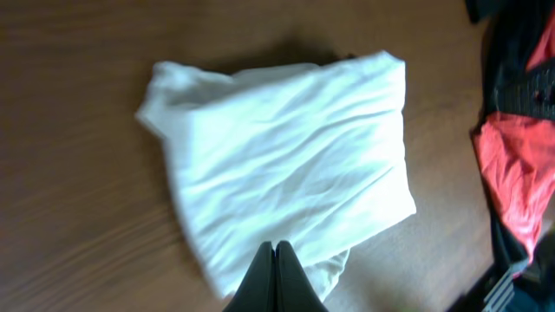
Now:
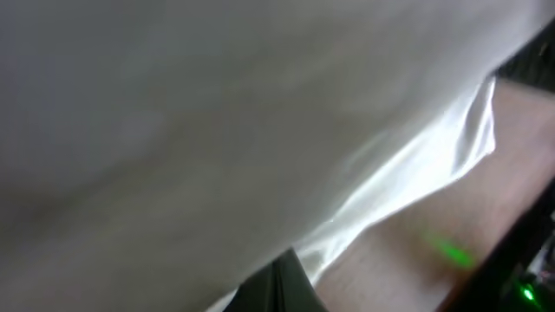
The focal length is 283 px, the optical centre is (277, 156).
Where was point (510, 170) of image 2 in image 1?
[435, 255]
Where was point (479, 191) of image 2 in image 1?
[413, 262]
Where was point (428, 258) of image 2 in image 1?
[383, 297]
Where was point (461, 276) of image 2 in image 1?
out of view
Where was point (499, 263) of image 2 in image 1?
out of view
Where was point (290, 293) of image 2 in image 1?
on the gripper
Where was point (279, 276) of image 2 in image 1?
on the gripper
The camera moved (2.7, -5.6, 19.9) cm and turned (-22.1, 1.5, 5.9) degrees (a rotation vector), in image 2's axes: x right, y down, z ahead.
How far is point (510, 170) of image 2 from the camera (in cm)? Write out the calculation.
Match in image 1: (435, 255)
Lens distortion: small
Without the rotation = (435, 255) rotated by (22.1, -1.5, -5.9) degrees = (422, 127)
Shift in x = 422 - 510 = -88 px
Pixels from centre = 422 - 277 = 145 px
Depth = (focal length · move right - pixels from centre · move ahead) / shift = (283 · 2.7 - 145 · 19.9) / (-88) = (764.1 - 2885.5) / (-88) = -2121.4 / (-88) = 24.1 cm
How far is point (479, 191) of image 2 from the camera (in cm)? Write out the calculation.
Match in image 1: (413, 262)
Lens distortion: small
Without the rotation = (413, 262) rotated by (22.1, -1.5, -5.9) degrees = (401, 135)
Shift in x = 401 - 479 = -78 px
Pixels from centre = 401 - 277 = 124 px
Depth = (focal length · move right - pixels from centre · move ahead) / shift = (283 · 2.7 - 124 · 19.9) / (-78) = (764.1 - 2467.6) / (-78) = -1703.5 / (-78) = 21.8 cm
